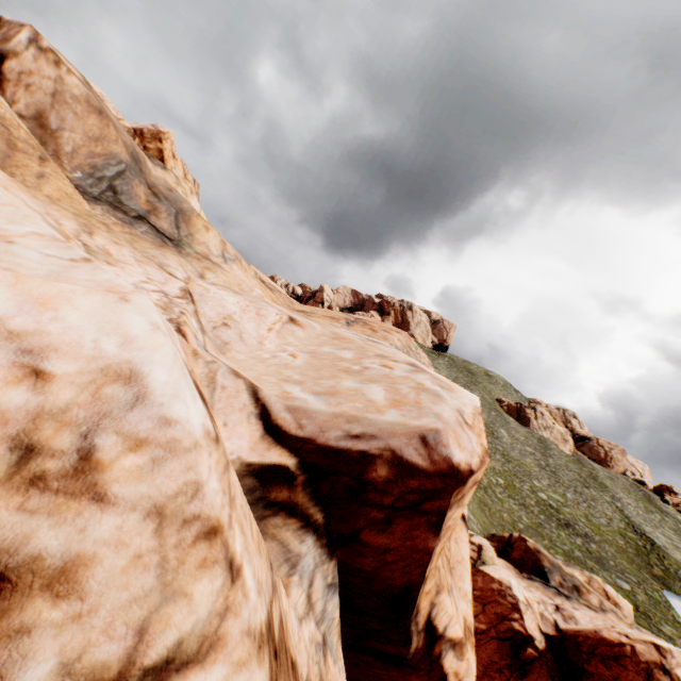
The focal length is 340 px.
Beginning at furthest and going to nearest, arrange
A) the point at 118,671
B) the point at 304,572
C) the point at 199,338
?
1. the point at 199,338
2. the point at 304,572
3. the point at 118,671

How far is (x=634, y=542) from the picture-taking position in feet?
133

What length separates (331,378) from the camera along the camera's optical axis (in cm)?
785

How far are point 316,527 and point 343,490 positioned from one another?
28.7 inches

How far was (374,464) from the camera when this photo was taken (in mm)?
5914

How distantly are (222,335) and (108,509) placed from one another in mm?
6176

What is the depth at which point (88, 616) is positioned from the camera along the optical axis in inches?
93.0

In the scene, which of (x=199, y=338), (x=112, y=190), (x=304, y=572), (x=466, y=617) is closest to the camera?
(x=304, y=572)

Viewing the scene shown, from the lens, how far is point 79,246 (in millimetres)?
6477

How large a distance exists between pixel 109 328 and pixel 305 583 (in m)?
4.62

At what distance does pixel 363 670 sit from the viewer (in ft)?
24.1

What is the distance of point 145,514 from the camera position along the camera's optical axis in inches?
109

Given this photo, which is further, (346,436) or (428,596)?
(428,596)

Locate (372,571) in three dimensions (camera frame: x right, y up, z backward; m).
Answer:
(0.60, -4.29, -6.30)

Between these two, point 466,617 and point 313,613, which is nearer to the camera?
point 313,613

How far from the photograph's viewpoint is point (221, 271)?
1266 centimetres

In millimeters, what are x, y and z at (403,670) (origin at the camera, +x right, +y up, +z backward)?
(1316, -6868, -7078)

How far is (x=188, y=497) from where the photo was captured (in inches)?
120

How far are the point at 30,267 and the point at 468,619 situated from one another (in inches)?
458

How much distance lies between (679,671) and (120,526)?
24932 mm

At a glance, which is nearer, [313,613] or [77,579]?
[77,579]

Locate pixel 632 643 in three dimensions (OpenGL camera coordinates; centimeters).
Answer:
(1356, -1406, -1581)

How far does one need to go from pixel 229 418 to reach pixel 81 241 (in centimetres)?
498
